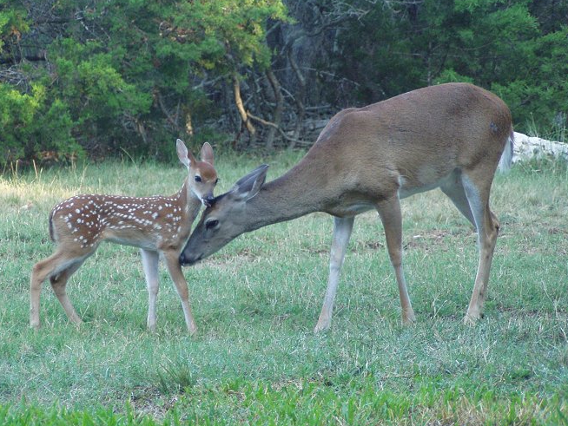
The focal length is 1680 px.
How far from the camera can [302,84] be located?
37.8 meters

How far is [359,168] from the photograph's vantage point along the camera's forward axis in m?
14.3

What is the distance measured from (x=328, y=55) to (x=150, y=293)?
25.8 meters

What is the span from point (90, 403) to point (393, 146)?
17.9 feet

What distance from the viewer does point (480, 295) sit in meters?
14.4

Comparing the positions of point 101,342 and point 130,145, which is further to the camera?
point 130,145

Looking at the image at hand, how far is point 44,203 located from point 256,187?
388 inches

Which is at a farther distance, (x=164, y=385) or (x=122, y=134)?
(x=122, y=134)

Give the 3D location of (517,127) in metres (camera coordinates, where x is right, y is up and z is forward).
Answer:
(4.77, 1.74, 34.43)

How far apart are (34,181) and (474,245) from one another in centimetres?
1025

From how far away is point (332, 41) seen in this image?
130ft

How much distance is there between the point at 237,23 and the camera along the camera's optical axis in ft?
107

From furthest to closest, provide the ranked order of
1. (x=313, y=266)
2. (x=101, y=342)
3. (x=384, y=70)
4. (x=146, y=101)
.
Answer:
(x=384, y=70) > (x=146, y=101) > (x=313, y=266) > (x=101, y=342)

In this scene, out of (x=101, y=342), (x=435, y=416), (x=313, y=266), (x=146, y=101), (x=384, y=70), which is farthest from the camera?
(x=384, y=70)

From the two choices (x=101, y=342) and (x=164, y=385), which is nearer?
(x=164, y=385)

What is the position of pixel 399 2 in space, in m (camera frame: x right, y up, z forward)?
(2.50, 4.59, 36.53)

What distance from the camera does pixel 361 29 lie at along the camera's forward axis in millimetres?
37931

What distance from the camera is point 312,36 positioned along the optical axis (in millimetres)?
38449

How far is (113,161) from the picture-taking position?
110ft

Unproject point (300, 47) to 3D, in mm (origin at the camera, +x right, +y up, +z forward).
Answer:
(373, 3855, 39039)

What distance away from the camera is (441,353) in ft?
37.4

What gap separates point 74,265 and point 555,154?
15473mm

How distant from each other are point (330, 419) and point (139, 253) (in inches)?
433
